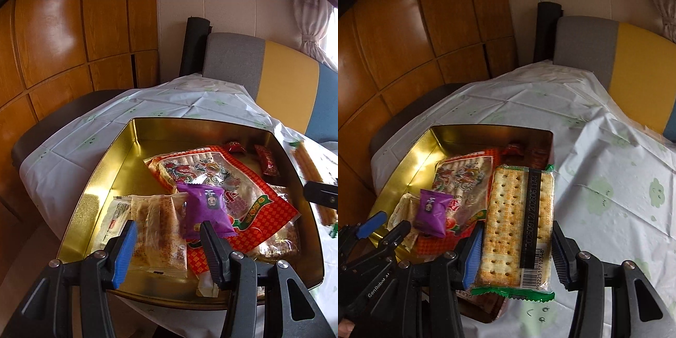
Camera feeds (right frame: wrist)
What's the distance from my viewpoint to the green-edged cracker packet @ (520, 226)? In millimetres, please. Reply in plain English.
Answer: The estimated depth of the green-edged cracker packet @ (520, 226) from the camera is 100 millimetres.
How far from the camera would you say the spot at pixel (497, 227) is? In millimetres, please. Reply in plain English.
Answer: The depth of the spot at pixel (497, 227) is 100 millimetres.
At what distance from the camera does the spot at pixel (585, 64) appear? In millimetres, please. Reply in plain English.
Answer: The distance from the camera to the spot at pixel (585, 64) is 670 millimetres.
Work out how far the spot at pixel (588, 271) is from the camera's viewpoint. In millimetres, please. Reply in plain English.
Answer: From where the picture was taken, the spot at pixel (588, 271) is about 56 millimetres away.
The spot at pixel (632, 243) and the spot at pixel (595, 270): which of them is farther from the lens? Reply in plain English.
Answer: Of the spot at pixel (632, 243) and the spot at pixel (595, 270), the one sitting further away is the spot at pixel (632, 243).
